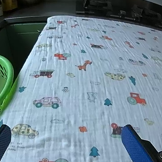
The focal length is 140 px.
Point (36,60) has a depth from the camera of 356 millimeters.
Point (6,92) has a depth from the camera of 250 millimeters.
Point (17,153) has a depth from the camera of 178 millimeters.
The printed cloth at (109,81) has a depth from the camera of 318 millimeters.
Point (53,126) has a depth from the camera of 224 millimeters.
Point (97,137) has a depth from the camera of 216 millimeters.
